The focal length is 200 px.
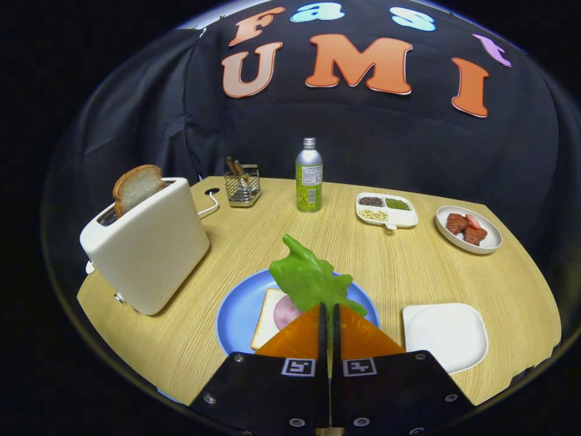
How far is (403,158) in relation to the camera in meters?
0.61

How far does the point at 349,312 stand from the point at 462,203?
0.73 m

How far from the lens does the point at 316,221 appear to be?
0.47 meters

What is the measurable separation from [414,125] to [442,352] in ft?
2.42

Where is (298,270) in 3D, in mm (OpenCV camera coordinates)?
(6, 52, 165)

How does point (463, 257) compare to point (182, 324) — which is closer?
point (182, 324)

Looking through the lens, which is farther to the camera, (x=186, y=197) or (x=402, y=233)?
(x=402, y=233)

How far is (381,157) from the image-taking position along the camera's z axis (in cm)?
63.7

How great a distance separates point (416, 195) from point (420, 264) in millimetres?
403

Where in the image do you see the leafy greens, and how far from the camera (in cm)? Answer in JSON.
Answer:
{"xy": [308, 280], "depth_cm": 15.9}

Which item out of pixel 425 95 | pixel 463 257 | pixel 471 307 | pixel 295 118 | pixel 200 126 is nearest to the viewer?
pixel 471 307

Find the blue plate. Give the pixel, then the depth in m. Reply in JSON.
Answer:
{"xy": [238, 315], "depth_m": 0.230}

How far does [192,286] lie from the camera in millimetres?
298

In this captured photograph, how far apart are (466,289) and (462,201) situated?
0.52 metres

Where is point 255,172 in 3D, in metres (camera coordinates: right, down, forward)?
(-0.110, -0.154, 0.580)

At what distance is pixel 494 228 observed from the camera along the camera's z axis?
1.065 feet

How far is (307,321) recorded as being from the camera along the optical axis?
0.11 meters

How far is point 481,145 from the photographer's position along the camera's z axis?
16.83 inches

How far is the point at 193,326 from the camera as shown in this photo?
22.5 cm
